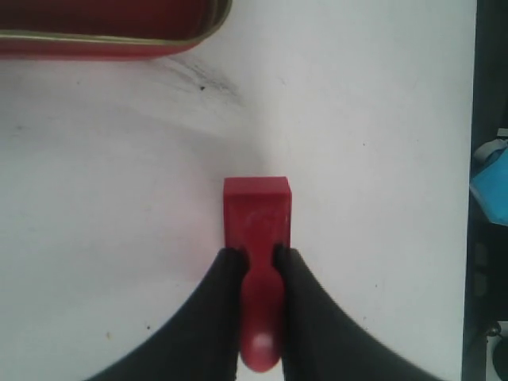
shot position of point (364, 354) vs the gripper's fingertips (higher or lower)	Lower.
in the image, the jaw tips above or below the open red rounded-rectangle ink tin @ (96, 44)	Below.
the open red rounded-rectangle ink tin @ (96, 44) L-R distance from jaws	Left 0.040 metres.
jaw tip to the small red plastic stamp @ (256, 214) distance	0.022 metres.
